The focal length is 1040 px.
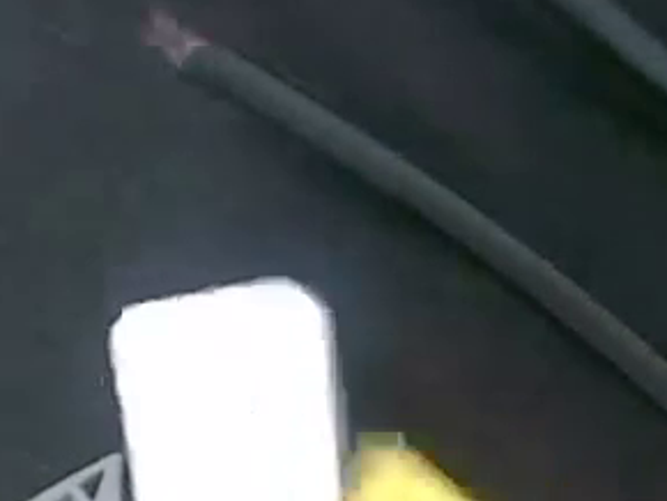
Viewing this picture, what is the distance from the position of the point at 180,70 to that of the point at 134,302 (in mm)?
28

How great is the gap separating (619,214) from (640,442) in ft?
0.089

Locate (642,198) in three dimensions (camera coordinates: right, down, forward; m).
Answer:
(0.036, -0.006, 0.131)

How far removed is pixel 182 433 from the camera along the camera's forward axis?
104 millimetres

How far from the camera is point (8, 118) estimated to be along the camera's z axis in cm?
12.4

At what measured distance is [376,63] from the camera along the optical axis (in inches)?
5.04

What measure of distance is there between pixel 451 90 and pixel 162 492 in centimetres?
5.9

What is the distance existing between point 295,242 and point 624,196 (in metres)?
0.039

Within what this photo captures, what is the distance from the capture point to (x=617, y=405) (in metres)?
0.130

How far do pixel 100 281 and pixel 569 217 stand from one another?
0.185ft

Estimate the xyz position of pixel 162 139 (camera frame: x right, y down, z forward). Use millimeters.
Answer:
(-20, -13, 125)

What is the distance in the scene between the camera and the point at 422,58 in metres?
0.128

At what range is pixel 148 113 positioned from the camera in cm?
12.5

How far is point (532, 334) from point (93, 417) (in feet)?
0.176

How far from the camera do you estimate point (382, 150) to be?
12.7 centimetres

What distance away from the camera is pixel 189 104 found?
12.6 centimetres

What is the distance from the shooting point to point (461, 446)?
5.03 inches

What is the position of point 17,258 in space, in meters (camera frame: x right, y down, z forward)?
(-0.038, 0.001, 0.123)
